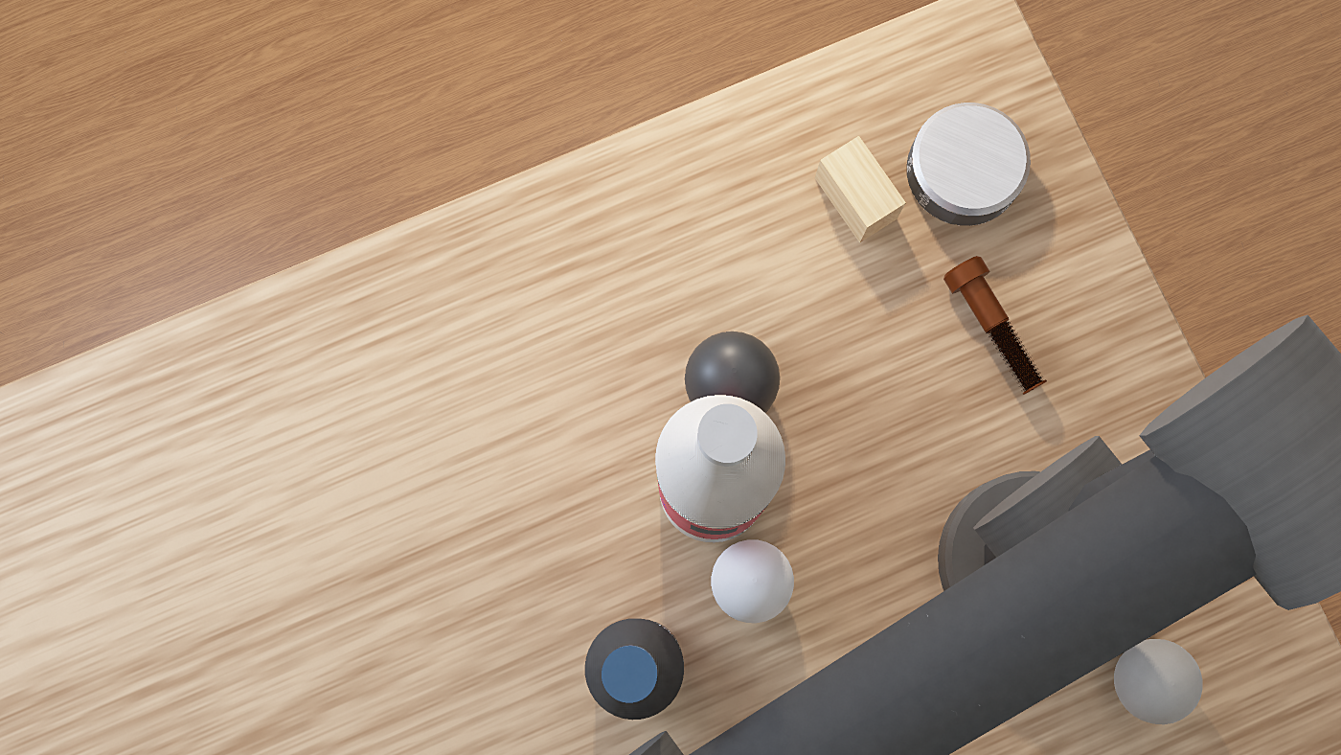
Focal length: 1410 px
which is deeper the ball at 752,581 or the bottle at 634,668 the ball
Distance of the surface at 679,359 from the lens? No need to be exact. 102 cm
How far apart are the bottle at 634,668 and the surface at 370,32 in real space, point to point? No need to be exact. 126 cm
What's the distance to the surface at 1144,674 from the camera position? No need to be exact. 93 cm
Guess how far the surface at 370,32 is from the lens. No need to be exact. 180 cm
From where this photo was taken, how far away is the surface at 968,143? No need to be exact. 101 cm
